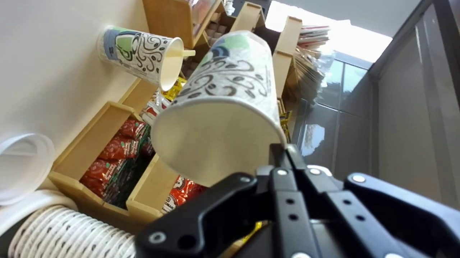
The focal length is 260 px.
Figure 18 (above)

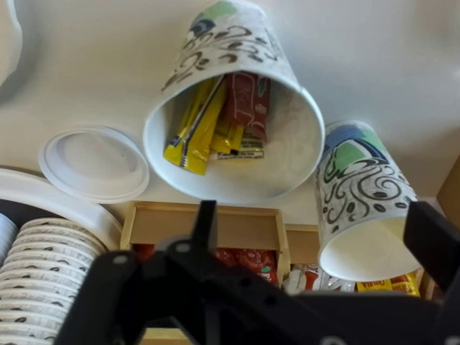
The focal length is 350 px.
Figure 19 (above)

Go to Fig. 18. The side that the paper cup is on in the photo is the left.
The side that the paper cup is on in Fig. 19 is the right.
